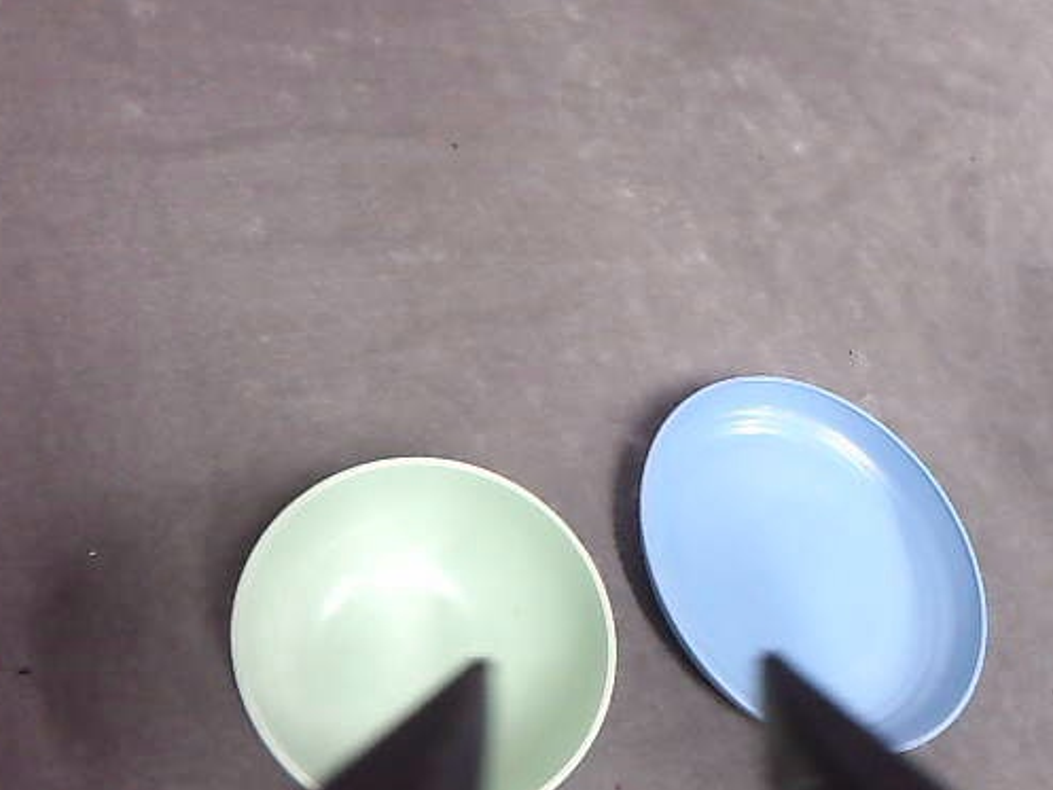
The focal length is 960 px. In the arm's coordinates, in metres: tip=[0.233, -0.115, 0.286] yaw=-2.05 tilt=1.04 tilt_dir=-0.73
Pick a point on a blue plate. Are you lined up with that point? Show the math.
Blue plate: pixel (804, 536)
Spot straight below the gripper: below the image
Offset right in the image ≈ 0.201 m
Offset up in the image ≈ 0.210 m
Image right, in the arm's axes = (cos(yaw), sin(yaw)) = (cos(-2.05), sin(-2.05)) = (-0.461, -0.887)
Image up, in the arm's axes = (-sin(yaw), cos(yaw)) = (0.887, -0.461)
Move = offset right × image right + offset up × image up = 0.201 × (-0.461, -0.887) + 0.210 × (0.887, -0.461) = (0.094, -0.275) m
New position = tip + move = (0.233, -0.115) + (0.094, -0.275) = (0.327, -0.390) m
Length of the move = √(0.094² + (-0.275)²) = 0.291 m
Lined up (within 0.02 m)? 0.291 ≥ 0.02, so no
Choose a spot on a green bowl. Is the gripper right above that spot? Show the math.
Green bowl: pixel (412, 568)
Spot straight below the gripper: below the image
Offset right in the image ≈ 0.004 m
Offset up in the image ≈ 0.149 m
Image right, in the arm's axes = (cos(yaw), sin(yaw)) = (cos(-2.05), sin(-2.05)) = (-0.461, -0.887)
Image up, in the arm's axes = (-sin(yaw), cos(yaw)) = (0.887, -0.461)
Move = offset right × image right + offset up × image up = 0.004 × (-0.461, -0.887) + 0.149 × (0.887, -0.461) = (0.130, -0.072) m
New position = tip + move = (0.233, -0.115) + (0.130, -0.072) = (0.363, -0.187) m
Length of the move = √(0.130² + (-0.072)²) = 0.149 m
Lined up (within 0.02 m)? 0.149 ≥ 0.02, so no
